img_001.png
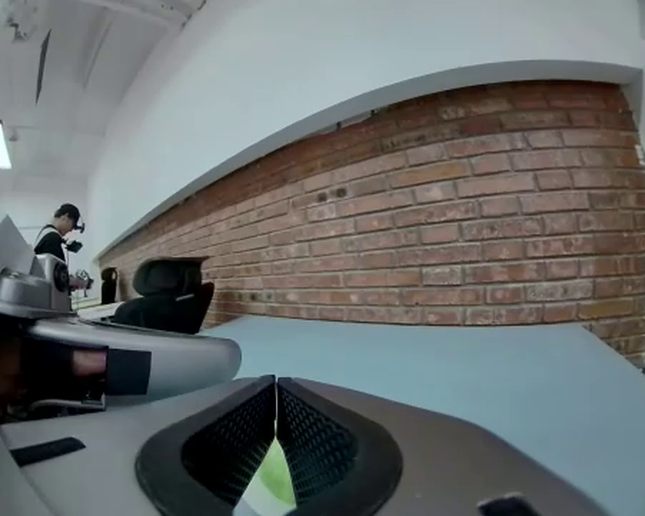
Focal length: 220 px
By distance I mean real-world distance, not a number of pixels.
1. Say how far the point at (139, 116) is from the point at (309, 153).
Approx. 1.606 m
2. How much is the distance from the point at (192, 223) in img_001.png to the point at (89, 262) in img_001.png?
Approx. 3.188 m
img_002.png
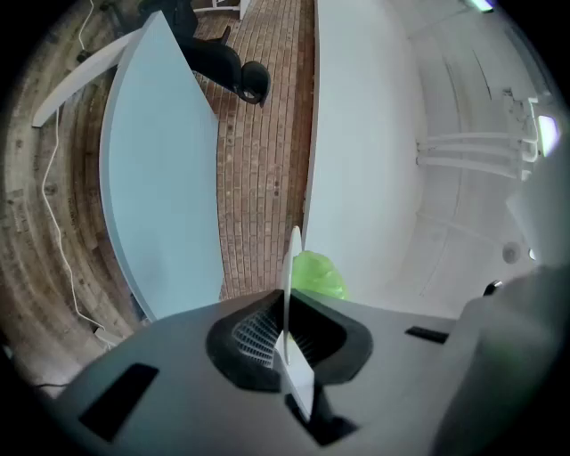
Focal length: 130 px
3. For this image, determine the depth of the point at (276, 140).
Approx. 0.855 m
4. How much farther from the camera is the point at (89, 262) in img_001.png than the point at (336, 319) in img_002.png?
2.176 m
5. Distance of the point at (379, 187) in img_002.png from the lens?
Approx. 1.024 m
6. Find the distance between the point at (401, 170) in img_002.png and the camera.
Approx. 1.029 m
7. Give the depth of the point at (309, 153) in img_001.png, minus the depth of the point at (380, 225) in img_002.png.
-0.422 m
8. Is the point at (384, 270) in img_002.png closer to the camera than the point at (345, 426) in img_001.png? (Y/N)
N
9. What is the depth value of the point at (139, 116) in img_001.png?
Approx. 1.152 m
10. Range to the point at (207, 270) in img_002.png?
Approx. 0.673 m
